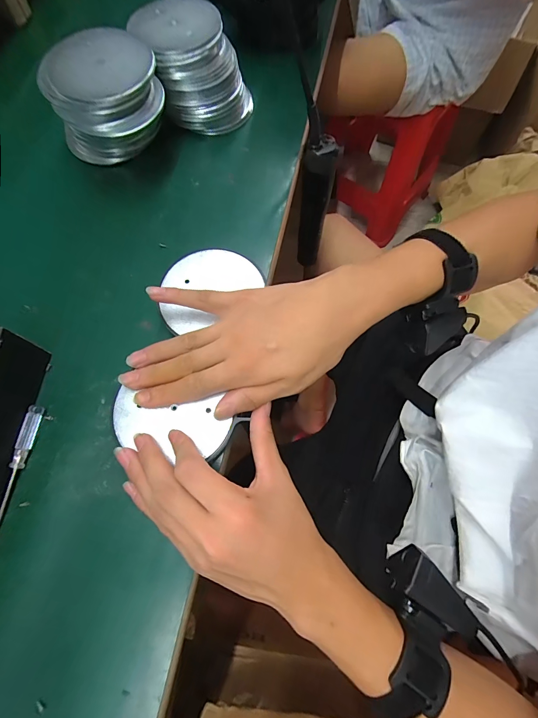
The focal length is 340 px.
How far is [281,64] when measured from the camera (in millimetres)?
394

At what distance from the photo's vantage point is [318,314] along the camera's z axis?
245 mm

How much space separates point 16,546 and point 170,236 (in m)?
0.285

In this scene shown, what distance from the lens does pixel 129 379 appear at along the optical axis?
0.265 metres

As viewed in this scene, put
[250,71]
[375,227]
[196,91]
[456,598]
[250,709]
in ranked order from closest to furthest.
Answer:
[456,598] → [250,709] → [196,91] → [250,71] → [375,227]

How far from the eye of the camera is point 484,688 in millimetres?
231

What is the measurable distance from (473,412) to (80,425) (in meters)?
0.344

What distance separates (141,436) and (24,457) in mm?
95

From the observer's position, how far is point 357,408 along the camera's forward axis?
0.452 metres

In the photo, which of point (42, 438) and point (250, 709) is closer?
point (42, 438)

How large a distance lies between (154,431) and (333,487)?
0.260 meters

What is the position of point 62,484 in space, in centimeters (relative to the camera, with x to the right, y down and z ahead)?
(-15.9, 9.7, 25.9)

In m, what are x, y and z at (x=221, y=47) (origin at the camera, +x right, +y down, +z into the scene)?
(-0.049, -0.321, 0.346)

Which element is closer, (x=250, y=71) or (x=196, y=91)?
(x=196, y=91)

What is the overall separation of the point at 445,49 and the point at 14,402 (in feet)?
3.218

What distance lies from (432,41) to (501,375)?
30.32 inches

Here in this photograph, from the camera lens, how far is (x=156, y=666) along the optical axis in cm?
22.4

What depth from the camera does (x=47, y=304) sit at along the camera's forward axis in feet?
1.016

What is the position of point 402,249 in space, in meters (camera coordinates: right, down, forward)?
(0.110, -0.090, 0.277)

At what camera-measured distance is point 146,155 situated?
37.1 centimetres

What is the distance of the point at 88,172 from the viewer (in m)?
0.362

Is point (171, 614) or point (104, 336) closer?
point (171, 614)

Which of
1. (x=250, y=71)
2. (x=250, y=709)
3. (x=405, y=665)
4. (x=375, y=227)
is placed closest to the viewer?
(x=405, y=665)
